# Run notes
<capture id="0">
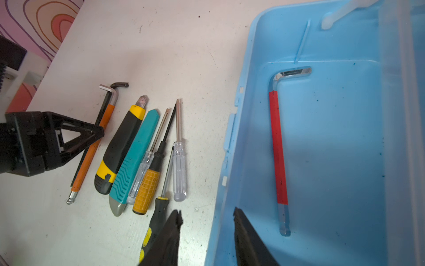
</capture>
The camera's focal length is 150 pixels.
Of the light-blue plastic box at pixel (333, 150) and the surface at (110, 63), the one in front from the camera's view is the light-blue plastic box at pixel (333, 150).
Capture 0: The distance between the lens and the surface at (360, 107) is 16.6 centimetres.
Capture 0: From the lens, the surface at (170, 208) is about 20.5 centimetres away.
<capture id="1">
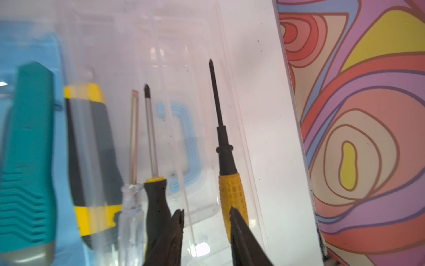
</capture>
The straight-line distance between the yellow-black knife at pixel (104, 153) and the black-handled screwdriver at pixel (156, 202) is 6.8 centimetres.
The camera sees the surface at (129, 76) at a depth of 23.4 centimetres.
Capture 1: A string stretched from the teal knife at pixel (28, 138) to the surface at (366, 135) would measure 46.6 centimetres.
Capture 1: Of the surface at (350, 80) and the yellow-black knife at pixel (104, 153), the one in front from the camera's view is the yellow-black knife at pixel (104, 153).
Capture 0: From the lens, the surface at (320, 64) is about 19.2 centimetres away.
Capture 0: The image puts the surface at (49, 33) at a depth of 47.3 centimetres.
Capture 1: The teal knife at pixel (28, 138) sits 12.2 centimetres from the camera.
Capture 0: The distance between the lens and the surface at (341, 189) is 15.2 centimetres.
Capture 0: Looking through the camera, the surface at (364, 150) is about 15.5 centimetres away.
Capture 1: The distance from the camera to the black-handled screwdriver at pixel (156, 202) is 11.3 centimetres.
